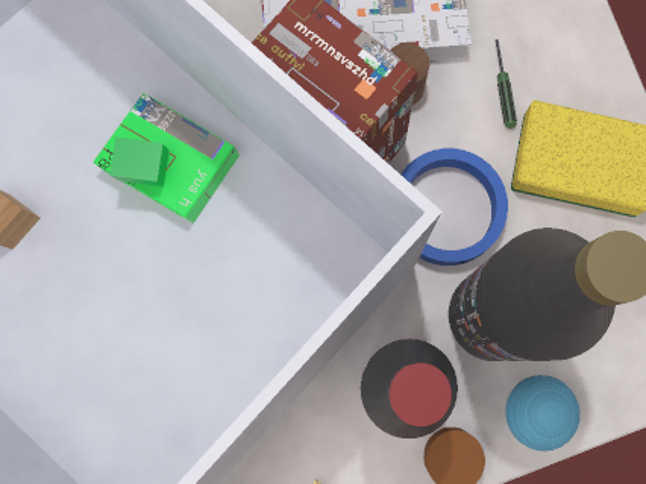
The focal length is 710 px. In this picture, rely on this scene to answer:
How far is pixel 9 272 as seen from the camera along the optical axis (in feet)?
1.978

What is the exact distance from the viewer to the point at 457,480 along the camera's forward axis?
1.731ft

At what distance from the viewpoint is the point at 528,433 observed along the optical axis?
0.512 m

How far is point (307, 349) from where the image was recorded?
0.362 meters

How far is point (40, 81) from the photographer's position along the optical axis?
0.629 metres

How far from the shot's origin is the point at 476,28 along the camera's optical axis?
0.618 m

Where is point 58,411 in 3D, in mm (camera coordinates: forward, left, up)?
(582, 199, -129)

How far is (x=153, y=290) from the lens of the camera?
0.593 m

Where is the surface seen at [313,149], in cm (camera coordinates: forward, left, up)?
(46.7, 0.5, 6.0)

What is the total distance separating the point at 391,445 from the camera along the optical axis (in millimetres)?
564

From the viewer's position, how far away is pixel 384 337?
57.8 centimetres
